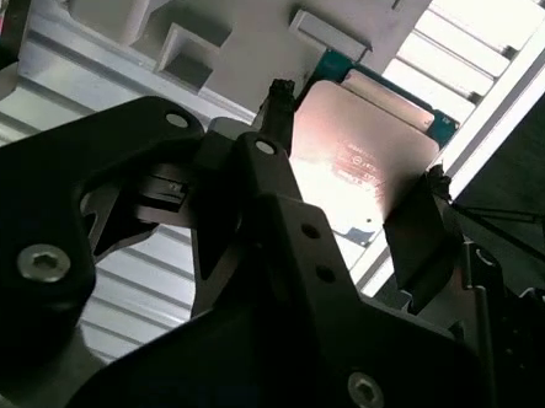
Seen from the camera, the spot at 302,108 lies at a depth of 0.14 m.
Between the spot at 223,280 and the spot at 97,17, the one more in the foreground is the spot at 223,280.
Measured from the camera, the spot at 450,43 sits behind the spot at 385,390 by 0.27 m.
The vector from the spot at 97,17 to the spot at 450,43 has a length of 0.24 m.
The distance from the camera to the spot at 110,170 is 0.09 m.
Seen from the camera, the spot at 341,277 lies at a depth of 0.08 m.
